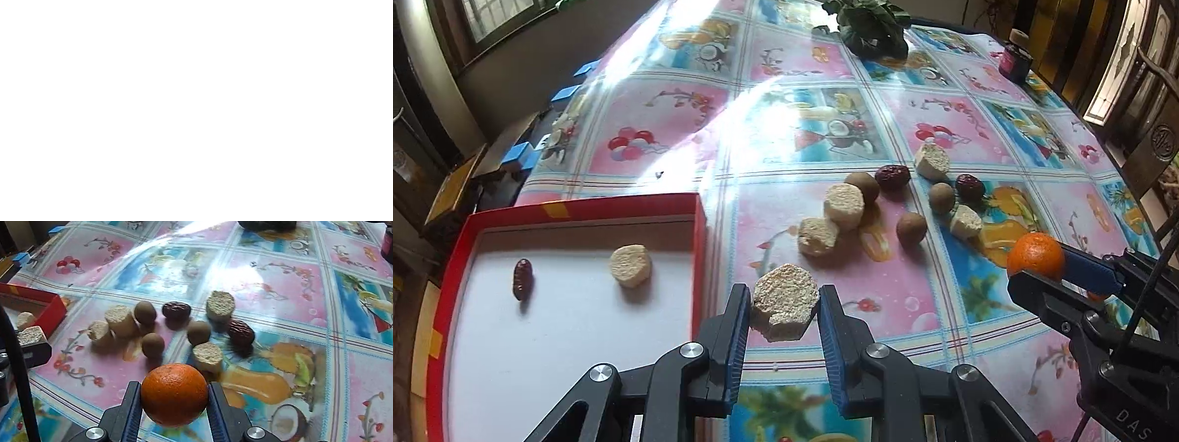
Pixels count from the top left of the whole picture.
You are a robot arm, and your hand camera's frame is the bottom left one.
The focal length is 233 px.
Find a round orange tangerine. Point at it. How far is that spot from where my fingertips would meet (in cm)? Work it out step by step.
Where the fingertips would meet: pixel (172, 394), depth ~ 12.9 cm
Round orange tangerine: pixel (174, 394), depth ~ 10.5 cm
Ahead = object depth - fingertip depth = 10.5 - 12.9 = -2.4 cm
Right of the fingertips ~ 0.1 cm
Down from the fingertips ~ -0.7 cm
Distance = sqrt(ahead**2 + right**2 + down**2) = sqrt((-2.4)**2 + 0.1**2 + (-0.7)**2) = 2.5 cm
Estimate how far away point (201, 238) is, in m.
0.364
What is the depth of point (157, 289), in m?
0.282
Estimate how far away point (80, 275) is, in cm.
34.8
